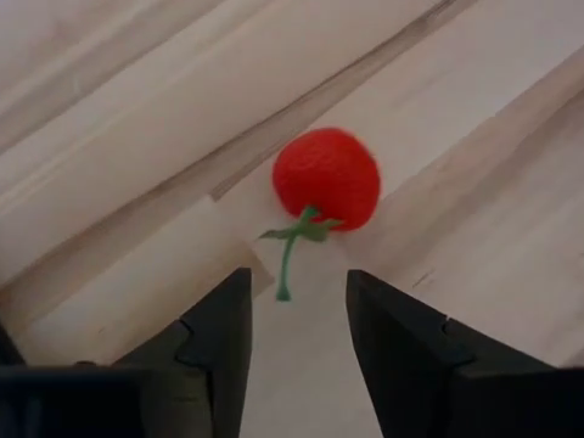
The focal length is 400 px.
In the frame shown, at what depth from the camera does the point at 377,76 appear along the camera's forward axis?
0.176 m

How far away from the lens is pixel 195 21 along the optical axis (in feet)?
0.573

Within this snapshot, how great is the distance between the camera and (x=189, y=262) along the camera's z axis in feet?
0.527

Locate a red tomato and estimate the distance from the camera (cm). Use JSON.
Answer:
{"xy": [326, 179], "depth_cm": 13.8}

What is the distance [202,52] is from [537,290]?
17.4cm

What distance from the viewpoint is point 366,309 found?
0.301ft

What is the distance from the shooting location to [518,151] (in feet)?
0.575

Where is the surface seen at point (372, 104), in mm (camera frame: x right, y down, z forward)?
(35, -50, 174)

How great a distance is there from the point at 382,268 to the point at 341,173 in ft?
0.164

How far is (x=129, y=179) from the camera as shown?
164 millimetres

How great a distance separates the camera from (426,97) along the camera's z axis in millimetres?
176

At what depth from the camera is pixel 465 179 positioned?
0.565ft

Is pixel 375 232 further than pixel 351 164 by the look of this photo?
Yes

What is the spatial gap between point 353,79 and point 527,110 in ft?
0.251

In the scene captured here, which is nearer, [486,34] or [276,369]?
[276,369]

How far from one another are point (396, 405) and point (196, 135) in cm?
13.1

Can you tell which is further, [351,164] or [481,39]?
[481,39]

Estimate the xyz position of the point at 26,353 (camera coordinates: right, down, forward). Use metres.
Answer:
(-0.109, 0.055, 0.152)
